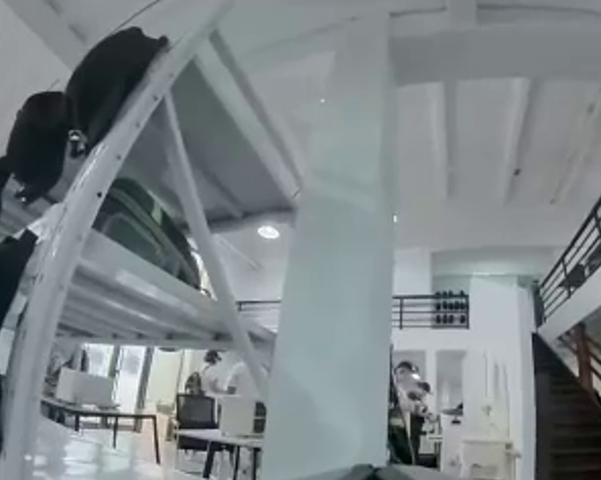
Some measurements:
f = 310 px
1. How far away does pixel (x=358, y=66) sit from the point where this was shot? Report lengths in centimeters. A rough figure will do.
106 cm
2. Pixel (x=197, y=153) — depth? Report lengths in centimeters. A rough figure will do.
85 cm
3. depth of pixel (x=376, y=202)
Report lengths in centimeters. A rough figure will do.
72 cm
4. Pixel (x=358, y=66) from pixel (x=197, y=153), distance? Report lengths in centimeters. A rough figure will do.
64 cm
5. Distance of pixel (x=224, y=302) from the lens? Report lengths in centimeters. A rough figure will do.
59 cm
